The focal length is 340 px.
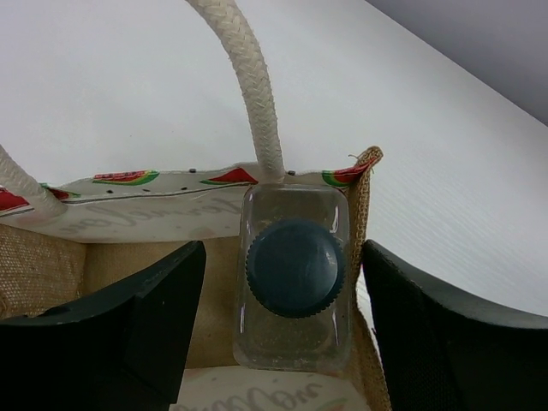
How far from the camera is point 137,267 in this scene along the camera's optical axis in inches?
11.12

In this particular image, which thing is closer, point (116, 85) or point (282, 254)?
point (282, 254)

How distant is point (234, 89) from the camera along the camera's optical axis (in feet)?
1.123

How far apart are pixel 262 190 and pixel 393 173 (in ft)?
0.690

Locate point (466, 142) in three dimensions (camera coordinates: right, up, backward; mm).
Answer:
(188, 64, -333)

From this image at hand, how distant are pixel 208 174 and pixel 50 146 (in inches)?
9.86

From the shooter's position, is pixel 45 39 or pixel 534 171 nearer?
pixel 534 171

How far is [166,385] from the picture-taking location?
0.104 meters

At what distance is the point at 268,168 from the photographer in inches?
5.52

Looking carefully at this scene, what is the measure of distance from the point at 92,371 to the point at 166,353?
0.133ft

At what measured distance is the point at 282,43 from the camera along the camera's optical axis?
361 mm

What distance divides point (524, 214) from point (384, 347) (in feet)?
0.913

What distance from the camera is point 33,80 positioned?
33.8cm

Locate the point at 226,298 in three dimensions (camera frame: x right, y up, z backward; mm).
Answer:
(-44, -77, -280)

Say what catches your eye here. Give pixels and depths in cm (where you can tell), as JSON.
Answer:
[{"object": "clear bottle", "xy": [296, 342]}, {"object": "coarse-woven canvas bag", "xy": [34, 265], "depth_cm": 19.6}]

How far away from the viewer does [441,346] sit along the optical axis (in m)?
0.075

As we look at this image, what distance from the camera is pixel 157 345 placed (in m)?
0.097

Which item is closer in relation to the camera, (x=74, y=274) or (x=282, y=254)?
(x=282, y=254)
